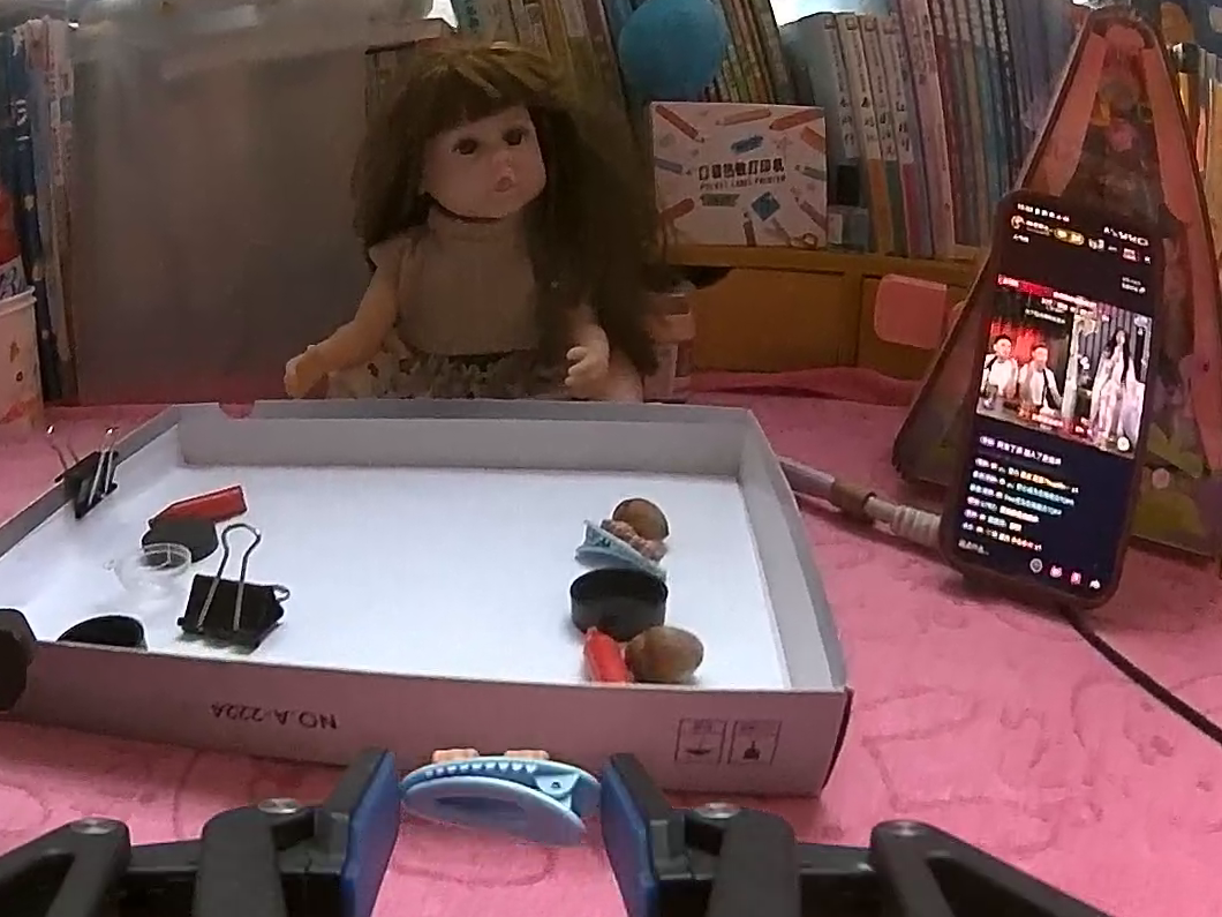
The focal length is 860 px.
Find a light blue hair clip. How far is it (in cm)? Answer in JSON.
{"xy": [497, 794], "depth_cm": 14.0}
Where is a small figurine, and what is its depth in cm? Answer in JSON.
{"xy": [504, 205], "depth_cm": 44.3}
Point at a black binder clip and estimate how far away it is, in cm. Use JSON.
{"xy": [228, 611], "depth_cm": 29.3}
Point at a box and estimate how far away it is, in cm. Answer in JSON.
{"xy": [740, 174], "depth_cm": 50.4}
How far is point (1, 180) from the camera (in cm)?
51.8
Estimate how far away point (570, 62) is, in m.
0.53
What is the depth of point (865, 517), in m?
0.36
